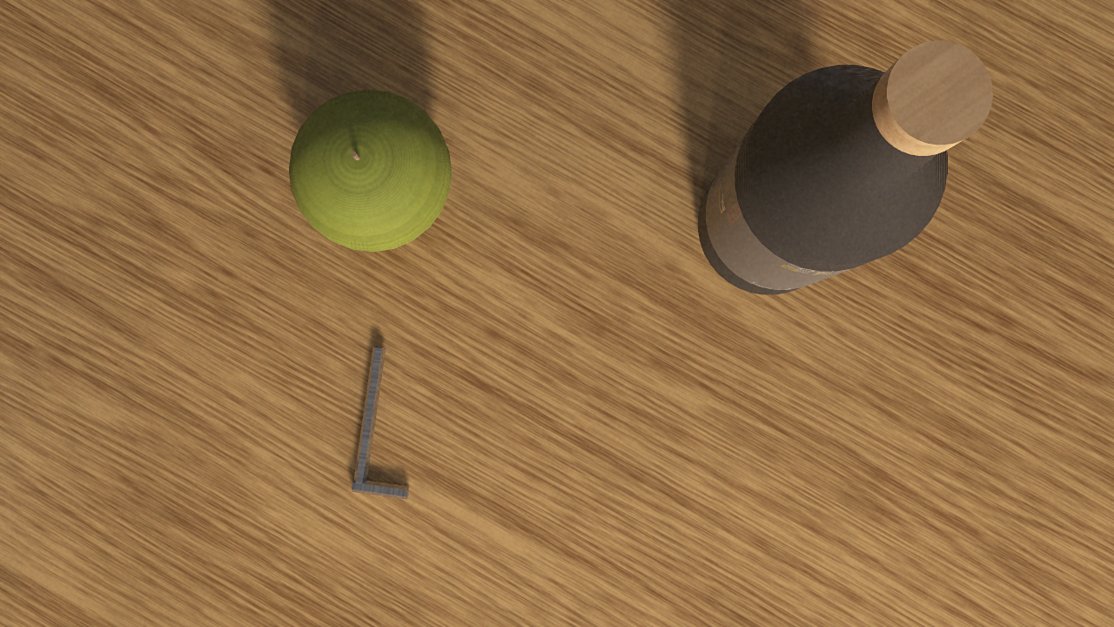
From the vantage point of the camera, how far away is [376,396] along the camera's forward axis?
2.079ft

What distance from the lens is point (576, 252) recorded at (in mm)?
641

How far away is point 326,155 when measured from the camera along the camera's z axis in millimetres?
571

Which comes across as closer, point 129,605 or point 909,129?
point 909,129

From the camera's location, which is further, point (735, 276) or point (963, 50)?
point (735, 276)

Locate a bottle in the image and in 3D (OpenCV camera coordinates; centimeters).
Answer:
[842, 168], at (9.7, -4.9, 40.5)

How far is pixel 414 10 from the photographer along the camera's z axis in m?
0.649

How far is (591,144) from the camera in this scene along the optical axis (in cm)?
64.3

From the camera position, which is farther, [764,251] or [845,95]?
[764,251]

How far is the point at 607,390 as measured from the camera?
637 mm

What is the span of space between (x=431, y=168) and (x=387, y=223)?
0.034 m

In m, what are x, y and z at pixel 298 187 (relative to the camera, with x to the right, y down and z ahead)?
(-0.126, -0.061, 0.584)

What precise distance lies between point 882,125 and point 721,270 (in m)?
0.274

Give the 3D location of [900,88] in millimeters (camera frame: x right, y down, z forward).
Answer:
(98, -64, 339)

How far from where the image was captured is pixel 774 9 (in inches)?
25.42

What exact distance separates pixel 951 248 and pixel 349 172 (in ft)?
1.045

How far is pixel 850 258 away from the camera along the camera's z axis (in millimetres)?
449

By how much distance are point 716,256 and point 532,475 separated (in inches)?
5.97
